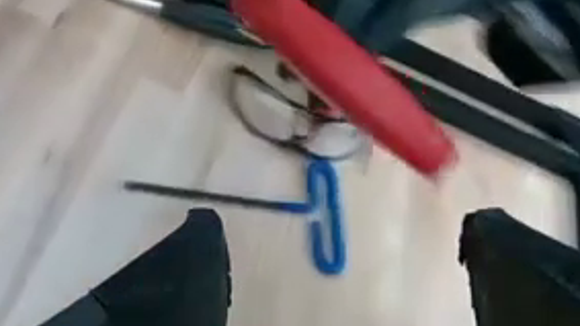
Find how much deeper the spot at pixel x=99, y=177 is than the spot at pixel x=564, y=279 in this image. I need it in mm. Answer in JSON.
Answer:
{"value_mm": 427}
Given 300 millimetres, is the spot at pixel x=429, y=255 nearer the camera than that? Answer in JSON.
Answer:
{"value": false}
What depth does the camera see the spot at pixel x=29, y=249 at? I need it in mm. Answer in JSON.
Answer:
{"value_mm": 454}
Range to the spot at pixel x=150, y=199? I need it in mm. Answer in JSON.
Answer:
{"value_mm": 510}
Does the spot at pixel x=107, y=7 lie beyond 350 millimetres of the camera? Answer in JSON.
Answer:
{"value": true}
